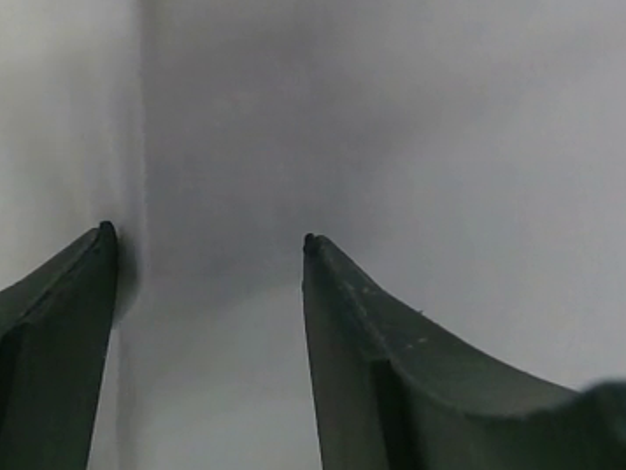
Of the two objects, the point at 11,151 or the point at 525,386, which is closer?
the point at 525,386

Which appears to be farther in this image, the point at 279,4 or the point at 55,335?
the point at 279,4

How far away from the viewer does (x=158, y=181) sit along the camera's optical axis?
156 mm

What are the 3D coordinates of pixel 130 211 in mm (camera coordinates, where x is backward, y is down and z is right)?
(-156, -5, -42)

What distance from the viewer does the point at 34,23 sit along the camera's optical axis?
0.135 m

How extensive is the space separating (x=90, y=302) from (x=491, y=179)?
0.112 meters

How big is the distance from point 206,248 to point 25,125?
0.051 meters

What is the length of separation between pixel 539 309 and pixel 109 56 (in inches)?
5.50

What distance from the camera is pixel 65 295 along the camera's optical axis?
10.5 cm

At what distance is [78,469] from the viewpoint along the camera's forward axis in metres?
0.117

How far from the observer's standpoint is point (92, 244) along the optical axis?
0.131 m

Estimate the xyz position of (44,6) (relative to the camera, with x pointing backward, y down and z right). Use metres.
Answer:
(-0.134, -0.048, -0.056)

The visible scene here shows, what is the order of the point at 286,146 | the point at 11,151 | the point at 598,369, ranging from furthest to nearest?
the point at 598,369, the point at 286,146, the point at 11,151

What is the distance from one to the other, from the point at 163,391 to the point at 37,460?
0.082 meters

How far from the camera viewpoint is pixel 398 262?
0.186m

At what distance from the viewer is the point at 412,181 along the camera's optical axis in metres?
0.179

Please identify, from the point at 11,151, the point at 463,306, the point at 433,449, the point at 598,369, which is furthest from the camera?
the point at 598,369

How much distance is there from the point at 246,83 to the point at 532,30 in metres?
0.076

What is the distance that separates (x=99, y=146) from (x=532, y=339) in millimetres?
136

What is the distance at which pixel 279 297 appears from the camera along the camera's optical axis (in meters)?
0.177

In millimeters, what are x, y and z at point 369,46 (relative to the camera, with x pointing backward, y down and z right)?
(-162, -45, 13)

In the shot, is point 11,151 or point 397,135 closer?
point 11,151

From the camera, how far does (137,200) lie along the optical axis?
0.156m
